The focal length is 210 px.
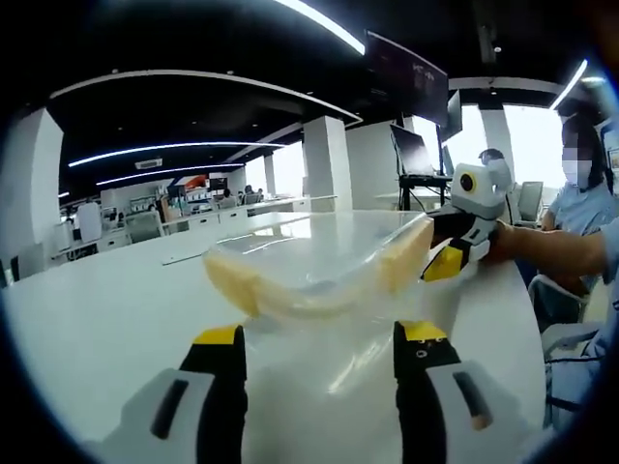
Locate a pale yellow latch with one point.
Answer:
(232,282)

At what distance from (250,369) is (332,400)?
6.3 centimetres

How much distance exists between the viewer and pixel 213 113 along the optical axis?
3264 mm

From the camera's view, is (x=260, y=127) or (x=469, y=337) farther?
(x=260, y=127)

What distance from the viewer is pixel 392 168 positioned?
14.177 ft

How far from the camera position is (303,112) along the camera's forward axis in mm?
3993

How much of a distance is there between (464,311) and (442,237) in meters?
0.136

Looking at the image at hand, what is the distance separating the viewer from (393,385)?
92mm

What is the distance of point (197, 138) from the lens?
4191 mm

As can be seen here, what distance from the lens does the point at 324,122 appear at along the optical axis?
4074mm

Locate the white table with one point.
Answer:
[106,319]

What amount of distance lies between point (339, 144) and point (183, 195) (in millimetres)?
4417

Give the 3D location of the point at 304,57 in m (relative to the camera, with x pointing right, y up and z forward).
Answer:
(-0.155, 2.579, 2.196)

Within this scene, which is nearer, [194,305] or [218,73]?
[194,305]

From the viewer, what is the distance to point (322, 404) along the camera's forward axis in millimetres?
86

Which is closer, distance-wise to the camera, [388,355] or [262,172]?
[388,355]

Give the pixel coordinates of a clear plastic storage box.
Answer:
(319, 266)

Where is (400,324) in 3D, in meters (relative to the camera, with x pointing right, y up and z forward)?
(0.045, -0.048, 0.092)

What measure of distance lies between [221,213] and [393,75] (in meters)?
2.403

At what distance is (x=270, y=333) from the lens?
0.524ft
